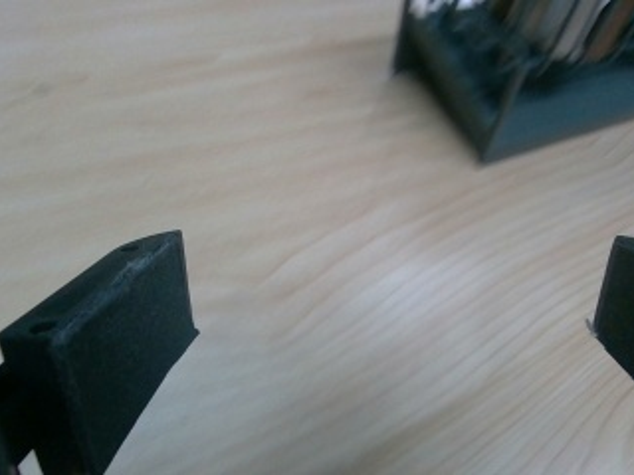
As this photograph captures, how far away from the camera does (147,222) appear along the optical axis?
0.187m

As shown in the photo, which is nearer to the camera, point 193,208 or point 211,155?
point 193,208

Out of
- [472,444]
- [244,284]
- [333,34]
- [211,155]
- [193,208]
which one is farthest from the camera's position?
[333,34]

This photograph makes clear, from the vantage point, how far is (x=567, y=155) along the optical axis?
23.4cm

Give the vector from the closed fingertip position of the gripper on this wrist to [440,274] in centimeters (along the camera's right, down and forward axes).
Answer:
(3.4, 0.8, 6.7)

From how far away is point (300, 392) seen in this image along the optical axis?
0.484 ft

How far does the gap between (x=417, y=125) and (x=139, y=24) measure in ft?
0.626

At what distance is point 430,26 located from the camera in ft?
0.757

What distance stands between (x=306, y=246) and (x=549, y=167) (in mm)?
146

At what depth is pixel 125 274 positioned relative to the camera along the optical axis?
0.074 metres

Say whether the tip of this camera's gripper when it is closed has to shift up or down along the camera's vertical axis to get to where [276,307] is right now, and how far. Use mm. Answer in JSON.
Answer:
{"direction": "down", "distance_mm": 19}

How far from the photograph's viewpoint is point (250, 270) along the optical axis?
0.577ft

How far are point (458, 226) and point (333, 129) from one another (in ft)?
0.282

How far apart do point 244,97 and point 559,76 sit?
7.32 inches

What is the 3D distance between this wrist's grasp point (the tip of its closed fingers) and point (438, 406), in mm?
66

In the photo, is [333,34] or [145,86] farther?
[333,34]

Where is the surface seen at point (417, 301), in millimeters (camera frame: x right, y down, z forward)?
(41, 26, 171)

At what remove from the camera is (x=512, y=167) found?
0.736 ft

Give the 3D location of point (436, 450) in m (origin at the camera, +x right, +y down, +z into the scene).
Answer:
(0.040, 0.070, 0.138)

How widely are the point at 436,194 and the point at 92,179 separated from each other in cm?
15.9

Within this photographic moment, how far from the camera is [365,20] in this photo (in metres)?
0.316

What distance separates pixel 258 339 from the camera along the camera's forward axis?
0.520 ft

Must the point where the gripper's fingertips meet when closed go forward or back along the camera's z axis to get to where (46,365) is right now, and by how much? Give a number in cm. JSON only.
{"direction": "back", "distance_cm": 5.4}

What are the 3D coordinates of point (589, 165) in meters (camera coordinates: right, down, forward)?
(0.154, -0.041, 0.230)

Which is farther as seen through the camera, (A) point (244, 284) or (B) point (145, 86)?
(B) point (145, 86)

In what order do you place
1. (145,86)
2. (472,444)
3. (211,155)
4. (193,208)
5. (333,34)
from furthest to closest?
(333,34)
(145,86)
(211,155)
(193,208)
(472,444)
